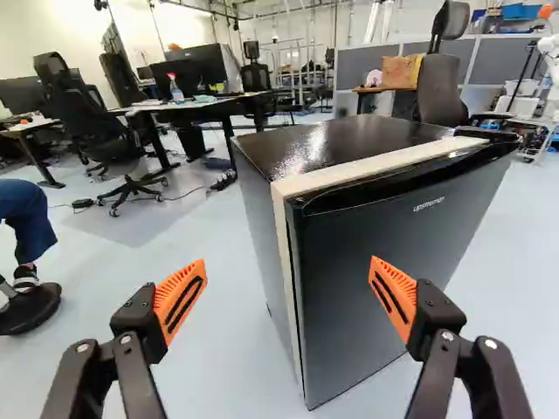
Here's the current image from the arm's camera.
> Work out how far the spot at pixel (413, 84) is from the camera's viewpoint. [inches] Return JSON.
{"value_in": 93.2}
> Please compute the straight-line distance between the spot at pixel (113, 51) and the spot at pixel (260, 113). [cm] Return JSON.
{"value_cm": 297.6}
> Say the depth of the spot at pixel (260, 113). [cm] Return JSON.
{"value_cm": 249.5}
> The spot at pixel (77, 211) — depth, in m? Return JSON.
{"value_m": 2.084}
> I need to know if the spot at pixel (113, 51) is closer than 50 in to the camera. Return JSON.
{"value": false}
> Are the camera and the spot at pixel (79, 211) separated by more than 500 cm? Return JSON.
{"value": false}
